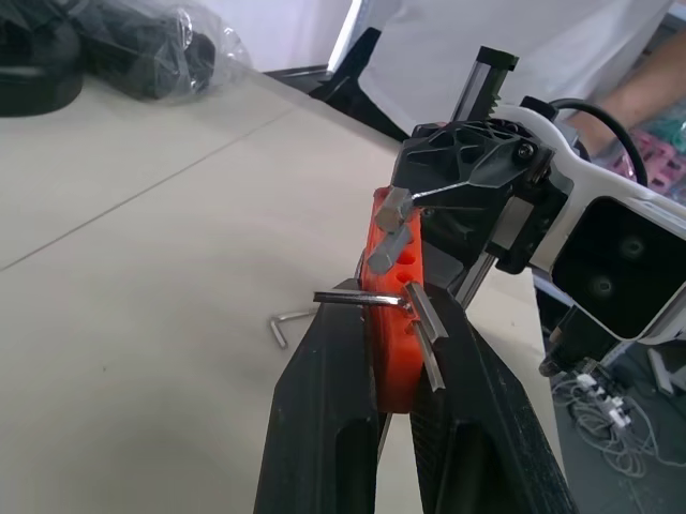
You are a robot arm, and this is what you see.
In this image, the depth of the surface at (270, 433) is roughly 6 cm.
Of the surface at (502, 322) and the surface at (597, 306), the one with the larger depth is the surface at (502, 322).
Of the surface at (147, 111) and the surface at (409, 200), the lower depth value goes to the surface at (409, 200).
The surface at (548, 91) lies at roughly 58 cm from the camera.
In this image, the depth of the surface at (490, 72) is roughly 14 cm.
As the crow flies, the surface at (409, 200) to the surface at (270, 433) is 5 cm.
